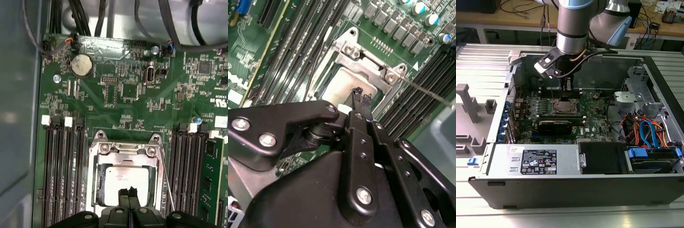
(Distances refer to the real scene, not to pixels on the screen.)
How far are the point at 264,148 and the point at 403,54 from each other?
148 mm

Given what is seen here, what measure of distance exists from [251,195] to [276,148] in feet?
0.057

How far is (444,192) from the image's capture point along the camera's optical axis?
95mm

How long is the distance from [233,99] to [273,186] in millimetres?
163

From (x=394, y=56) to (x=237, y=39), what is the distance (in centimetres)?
14.2

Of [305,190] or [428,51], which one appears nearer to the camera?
[305,190]

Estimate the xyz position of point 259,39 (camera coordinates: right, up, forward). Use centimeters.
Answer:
(-7.3, 6.7, 16.6)

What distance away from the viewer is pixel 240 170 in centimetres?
6.6

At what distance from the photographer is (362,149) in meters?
0.090

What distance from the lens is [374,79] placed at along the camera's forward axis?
171 millimetres

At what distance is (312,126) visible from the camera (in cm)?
11.1

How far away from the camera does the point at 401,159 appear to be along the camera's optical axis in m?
0.097

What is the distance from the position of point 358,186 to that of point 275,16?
154mm

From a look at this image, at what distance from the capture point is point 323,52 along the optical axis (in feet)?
0.555

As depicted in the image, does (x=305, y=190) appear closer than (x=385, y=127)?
Yes

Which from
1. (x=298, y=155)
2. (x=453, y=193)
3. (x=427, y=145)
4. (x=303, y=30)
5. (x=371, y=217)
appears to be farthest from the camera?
(x=298, y=155)

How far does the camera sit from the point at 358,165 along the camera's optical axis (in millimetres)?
77

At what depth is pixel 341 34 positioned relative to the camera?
162mm

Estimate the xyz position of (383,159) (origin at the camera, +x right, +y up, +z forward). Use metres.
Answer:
(0.022, -0.025, 0.101)

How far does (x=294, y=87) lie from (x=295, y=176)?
0.421ft

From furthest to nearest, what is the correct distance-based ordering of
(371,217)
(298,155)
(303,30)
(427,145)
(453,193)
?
(298,155), (427,145), (303,30), (453,193), (371,217)

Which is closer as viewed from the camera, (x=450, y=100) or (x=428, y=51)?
(x=428, y=51)

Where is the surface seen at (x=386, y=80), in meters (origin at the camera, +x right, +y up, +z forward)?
(0.041, 0.032, 0.174)
